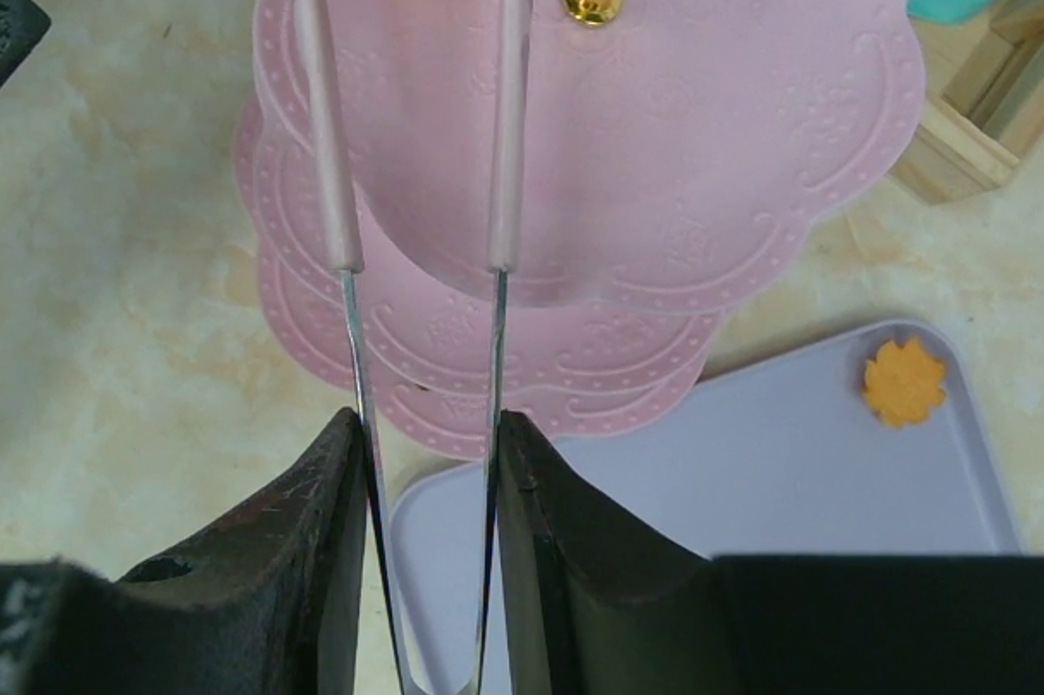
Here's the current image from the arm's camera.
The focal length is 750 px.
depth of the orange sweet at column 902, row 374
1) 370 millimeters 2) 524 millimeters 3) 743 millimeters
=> 1)
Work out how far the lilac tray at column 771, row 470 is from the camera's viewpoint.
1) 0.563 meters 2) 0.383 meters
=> 2)
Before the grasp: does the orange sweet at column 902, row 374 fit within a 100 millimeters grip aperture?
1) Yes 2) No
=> 1)
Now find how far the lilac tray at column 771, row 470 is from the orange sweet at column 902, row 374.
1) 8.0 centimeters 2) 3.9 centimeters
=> 1)
